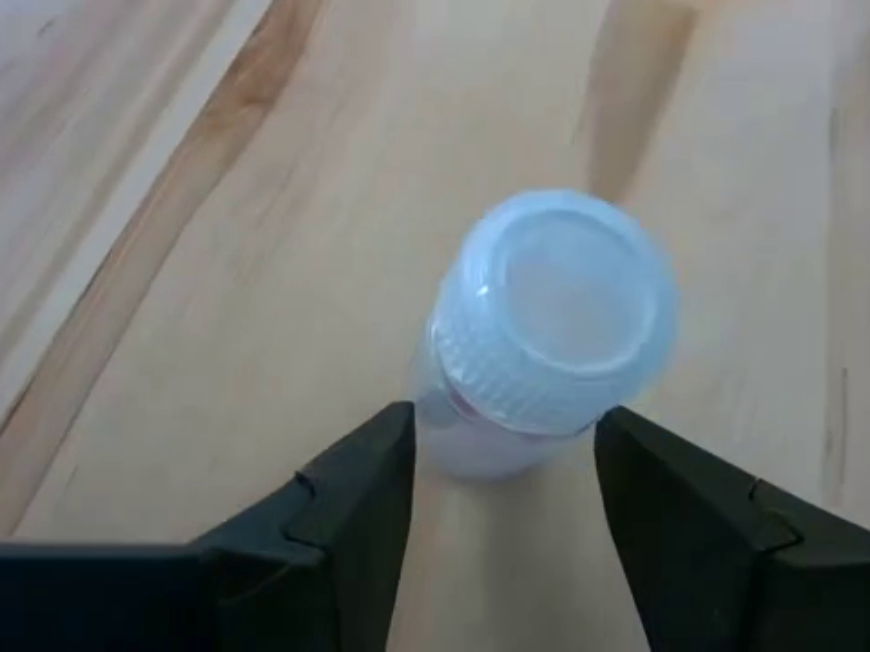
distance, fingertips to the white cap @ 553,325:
4 centimetres
